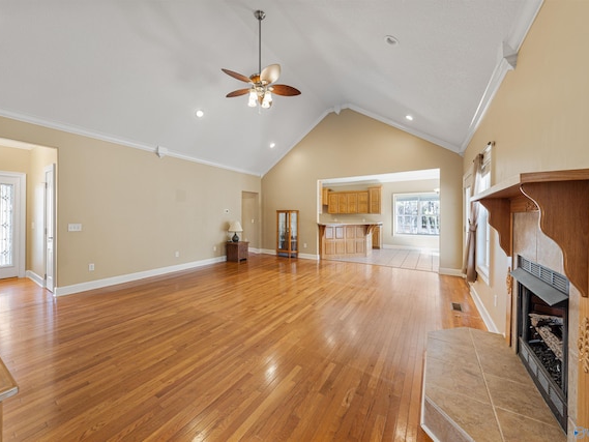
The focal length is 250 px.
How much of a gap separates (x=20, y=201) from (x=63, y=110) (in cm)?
269

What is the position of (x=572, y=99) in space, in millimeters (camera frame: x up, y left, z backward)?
(609, -1395, -1301)

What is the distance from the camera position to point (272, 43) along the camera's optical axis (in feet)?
13.6

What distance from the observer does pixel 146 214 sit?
506 centimetres

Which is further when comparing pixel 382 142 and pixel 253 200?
pixel 253 200

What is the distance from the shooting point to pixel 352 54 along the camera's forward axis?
3.56 meters

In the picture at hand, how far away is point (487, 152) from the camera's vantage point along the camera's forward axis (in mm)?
3130

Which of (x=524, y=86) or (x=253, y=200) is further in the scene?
(x=253, y=200)

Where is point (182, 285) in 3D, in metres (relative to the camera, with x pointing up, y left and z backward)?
(-1.20, 2.10, -4.52)

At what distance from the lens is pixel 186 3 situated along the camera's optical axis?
310 cm

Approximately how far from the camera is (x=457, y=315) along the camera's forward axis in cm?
332

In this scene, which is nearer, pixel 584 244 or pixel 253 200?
pixel 584 244

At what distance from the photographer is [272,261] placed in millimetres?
7014

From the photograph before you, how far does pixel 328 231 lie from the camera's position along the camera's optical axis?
7397 millimetres

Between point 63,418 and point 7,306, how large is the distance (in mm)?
3163

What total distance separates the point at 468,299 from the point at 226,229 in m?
5.75

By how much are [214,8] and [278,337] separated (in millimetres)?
4298

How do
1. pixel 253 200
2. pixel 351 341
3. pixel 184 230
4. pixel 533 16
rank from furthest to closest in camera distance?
pixel 253 200, pixel 184 230, pixel 351 341, pixel 533 16

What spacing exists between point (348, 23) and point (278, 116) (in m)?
3.47

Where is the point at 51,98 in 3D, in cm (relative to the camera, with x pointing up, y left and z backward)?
(176, 352, -341)

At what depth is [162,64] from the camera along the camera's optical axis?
3721mm

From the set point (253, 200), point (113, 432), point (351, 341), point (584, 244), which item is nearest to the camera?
point (584, 244)

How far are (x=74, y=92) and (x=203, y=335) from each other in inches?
155
